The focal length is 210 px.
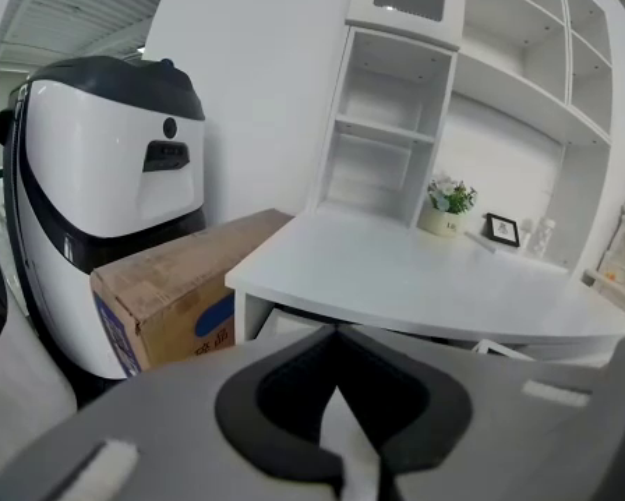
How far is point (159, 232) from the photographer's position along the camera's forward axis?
1.698 feet

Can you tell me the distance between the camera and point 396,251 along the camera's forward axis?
38.9 centimetres

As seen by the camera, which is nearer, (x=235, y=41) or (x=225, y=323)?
(x=225, y=323)

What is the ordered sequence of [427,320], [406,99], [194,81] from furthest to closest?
[194,81], [406,99], [427,320]

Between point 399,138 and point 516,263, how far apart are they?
517 mm

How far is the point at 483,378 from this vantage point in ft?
0.156

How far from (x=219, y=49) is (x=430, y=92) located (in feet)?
2.794

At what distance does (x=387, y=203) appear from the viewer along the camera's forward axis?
2.344ft

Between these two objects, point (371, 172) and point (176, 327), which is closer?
point (176, 327)

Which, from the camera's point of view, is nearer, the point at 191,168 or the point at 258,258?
the point at 258,258

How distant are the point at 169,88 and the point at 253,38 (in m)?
0.480

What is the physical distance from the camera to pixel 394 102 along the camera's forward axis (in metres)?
0.588

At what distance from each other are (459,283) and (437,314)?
127mm

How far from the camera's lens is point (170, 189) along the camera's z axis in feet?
1.719

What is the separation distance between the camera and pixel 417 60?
397 millimetres

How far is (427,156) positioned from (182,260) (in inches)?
23.59

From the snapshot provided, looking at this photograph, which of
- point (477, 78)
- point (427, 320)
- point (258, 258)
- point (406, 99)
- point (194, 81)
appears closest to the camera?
point (427, 320)

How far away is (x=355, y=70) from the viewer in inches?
22.31

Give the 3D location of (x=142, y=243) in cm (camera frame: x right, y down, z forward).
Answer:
(-42.7, -0.7, 46.6)

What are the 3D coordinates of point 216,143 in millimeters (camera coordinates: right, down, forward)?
(-404, -430, 773)

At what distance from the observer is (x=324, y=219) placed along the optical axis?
1.629ft

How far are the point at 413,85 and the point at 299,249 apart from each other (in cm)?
70.9

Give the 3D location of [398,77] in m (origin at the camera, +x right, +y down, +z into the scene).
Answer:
(0.281, -0.588, 0.536)
